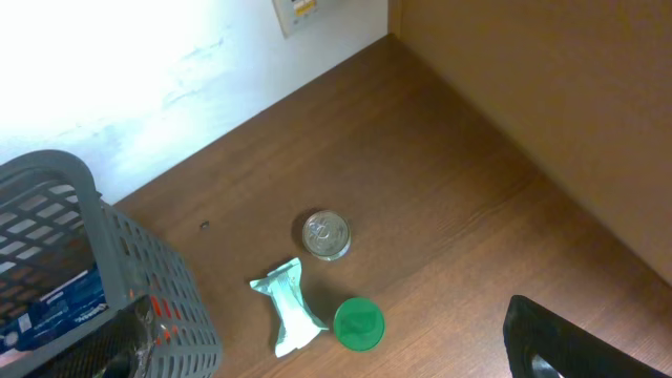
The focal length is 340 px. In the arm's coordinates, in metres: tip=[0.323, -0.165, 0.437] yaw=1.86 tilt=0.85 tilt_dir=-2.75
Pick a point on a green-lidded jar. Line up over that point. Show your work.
Green-lidded jar: at (358, 319)
Going straight down, the gripper lands at: (365, 331)
Error right in the picture ≈ -0.009 m
Error up in the picture ≈ 0.015 m
Picture right, in the arm's axes = (cos(yaw), sin(yaw)) = (cos(1.86), sin(1.86)) = (-0.285, 0.958)
Picture up, in the arm's axes = (-sin(yaw), cos(yaw)) = (-0.958, -0.285)
Move = error right × picture right + error up × picture up = -0.009 × (-0.285, 0.958) + 0.015 × (-0.958, -0.285) = (-0.012, -0.013) m
Goal = tip + move = (0.323, -0.165) + (-0.012, -0.013) = (0.311, -0.178) m
Distance to move = √((-0.012)² + (-0.013)²) = 0.018 m
Lined up before moving (within 0.02 m)? 0.018 < 0.02, so yes
